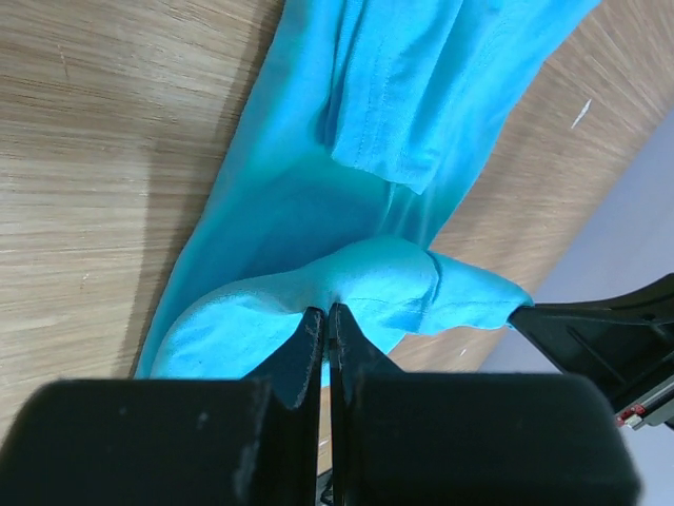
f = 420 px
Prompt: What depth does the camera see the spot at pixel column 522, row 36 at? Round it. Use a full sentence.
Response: The z-distance from the camera to the spot at pixel column 522, row 36 is 23 cm.

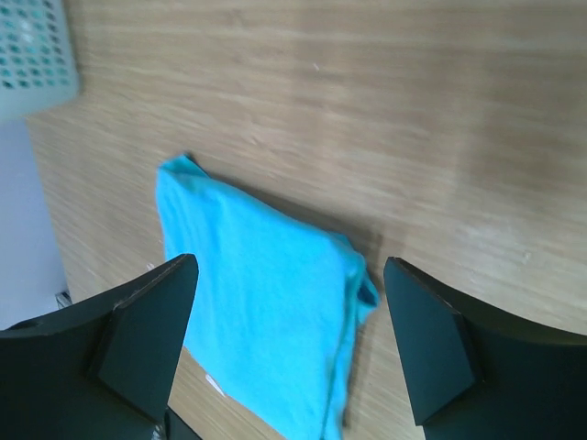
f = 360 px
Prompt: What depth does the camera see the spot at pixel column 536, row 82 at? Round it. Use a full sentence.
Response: The z-distance from the camera to the spot at pixel column 536, row 82 is 15 cm.

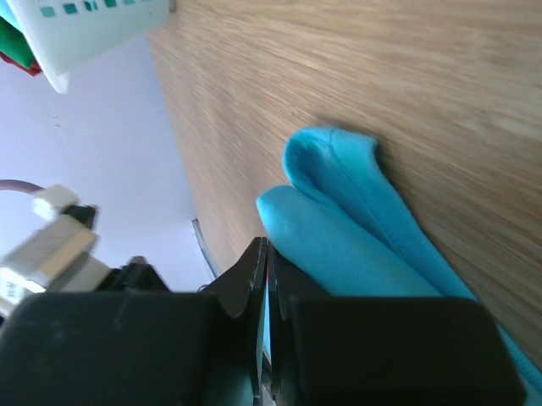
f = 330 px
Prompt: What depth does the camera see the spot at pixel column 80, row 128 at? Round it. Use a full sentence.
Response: The z-distance from the camera to the spot at pixel column 80, row 128 is 57 cm.

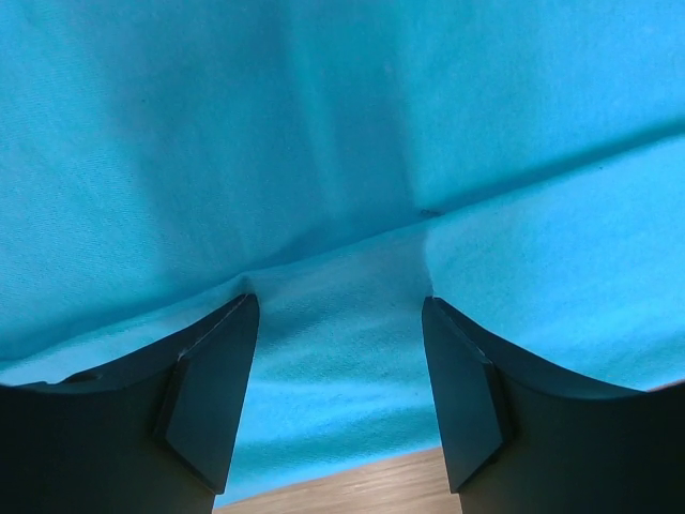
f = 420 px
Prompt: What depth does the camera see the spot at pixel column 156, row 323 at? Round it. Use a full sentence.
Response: The z-distance from the camera to the spot at pixel column 156, row 323 is 15 cm.

